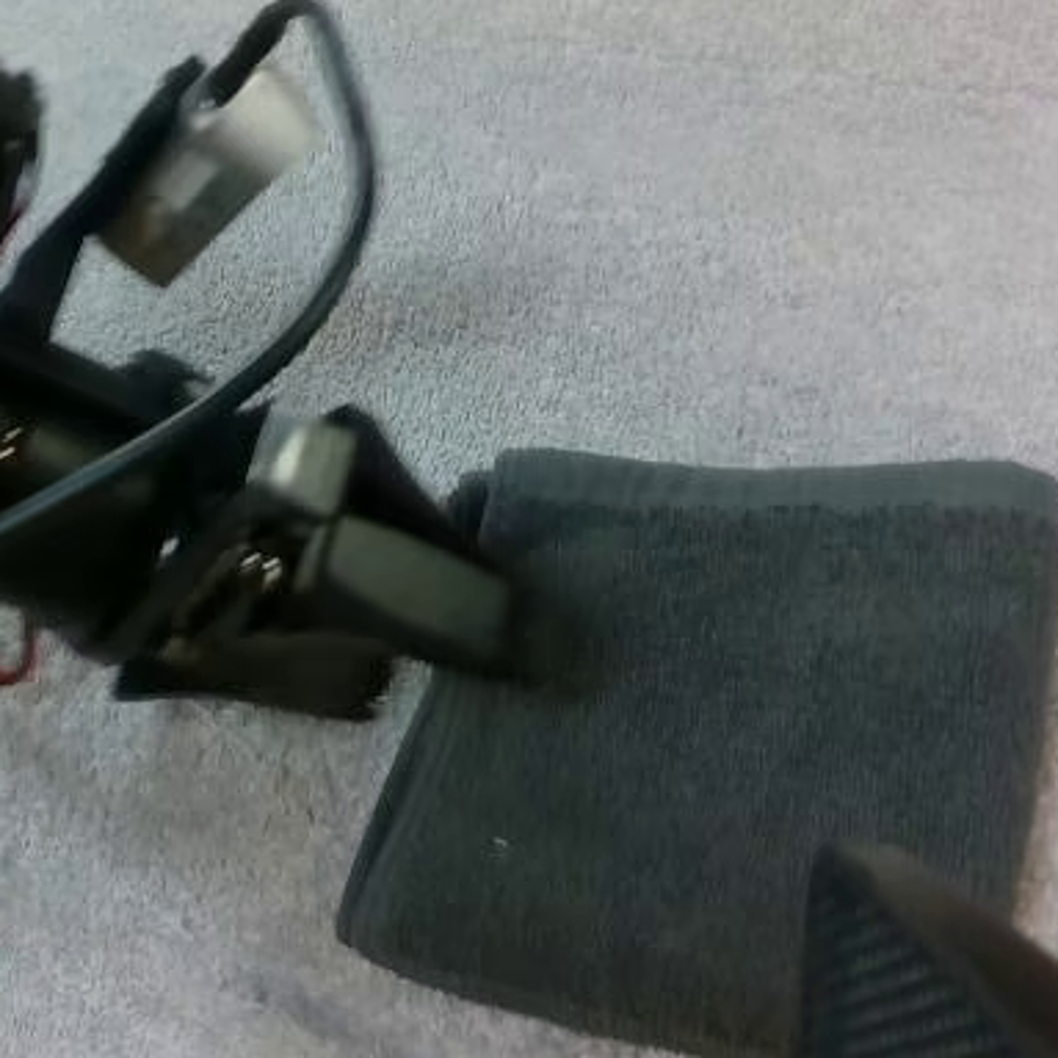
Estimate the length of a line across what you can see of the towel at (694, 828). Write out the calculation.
True span ≈ 15.1 cm
Opposite edges: (648, 1045), (771, 469)
Span in pixels = √((771 - 648)² + (1045 - 469)²) = 589 px
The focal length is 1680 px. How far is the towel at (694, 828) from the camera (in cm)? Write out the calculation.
Distance from the camera = focal length · true span / span in pixels = 1680 · 15.1 / 589 = 43.1 cm
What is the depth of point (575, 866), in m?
0.41
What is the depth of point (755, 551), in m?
0.43
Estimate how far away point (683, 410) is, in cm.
45.3
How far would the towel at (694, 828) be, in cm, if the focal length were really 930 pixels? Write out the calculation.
Distance from the camera = focal length · true span / span in pixels = 930 · 15.1 / 589 = 23.8 cm
